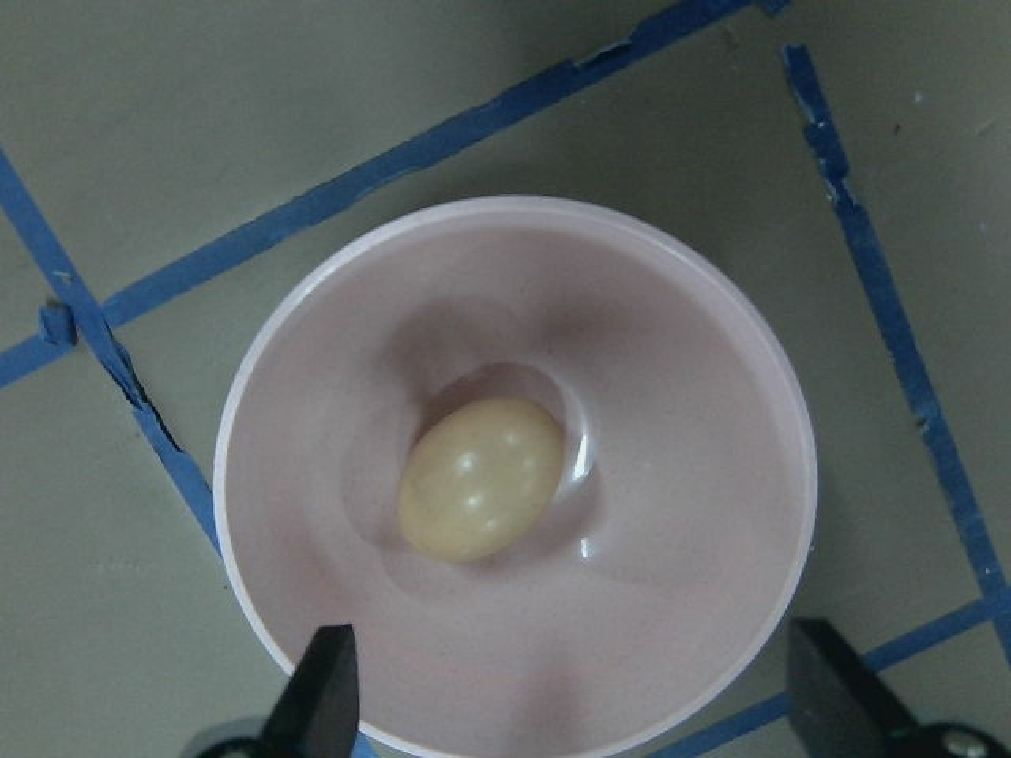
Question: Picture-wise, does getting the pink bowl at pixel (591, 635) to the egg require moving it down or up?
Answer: up

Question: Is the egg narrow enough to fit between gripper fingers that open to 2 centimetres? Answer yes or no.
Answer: No

